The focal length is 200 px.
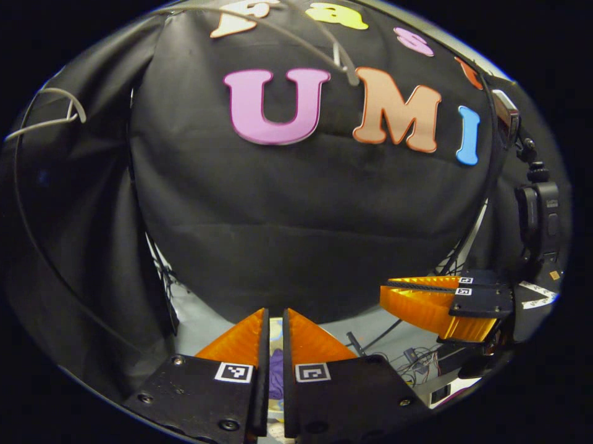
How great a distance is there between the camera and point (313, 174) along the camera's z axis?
1.420 ft

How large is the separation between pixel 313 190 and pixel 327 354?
1.340 ft

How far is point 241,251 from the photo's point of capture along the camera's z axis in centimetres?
52.0

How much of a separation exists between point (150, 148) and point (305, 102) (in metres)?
0.387

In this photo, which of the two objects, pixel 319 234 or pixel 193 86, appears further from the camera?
pixel 319 234

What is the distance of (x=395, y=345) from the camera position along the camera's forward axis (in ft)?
2.097

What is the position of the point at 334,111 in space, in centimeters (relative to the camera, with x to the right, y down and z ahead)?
(8.8, -27.1, 36.0)

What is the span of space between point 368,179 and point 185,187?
443mm

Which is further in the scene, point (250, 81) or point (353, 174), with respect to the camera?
point (353, 174)

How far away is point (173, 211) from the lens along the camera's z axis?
0.442 metres

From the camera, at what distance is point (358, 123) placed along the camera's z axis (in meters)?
0.376

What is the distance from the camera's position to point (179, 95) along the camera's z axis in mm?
298

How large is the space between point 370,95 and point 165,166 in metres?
0.515

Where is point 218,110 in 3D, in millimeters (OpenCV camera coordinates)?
(-159, -275, 338)

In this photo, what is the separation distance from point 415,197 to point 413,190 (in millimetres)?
23

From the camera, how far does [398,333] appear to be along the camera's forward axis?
2.276 ft

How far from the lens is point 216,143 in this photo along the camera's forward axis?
1.230 ft

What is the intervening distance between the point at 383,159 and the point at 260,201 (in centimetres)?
31.9

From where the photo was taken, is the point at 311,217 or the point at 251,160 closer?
the point at 251,160

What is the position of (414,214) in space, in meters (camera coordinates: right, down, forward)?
(0.348, -0.025, 0.509)

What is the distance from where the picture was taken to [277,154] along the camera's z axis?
40.3 cm
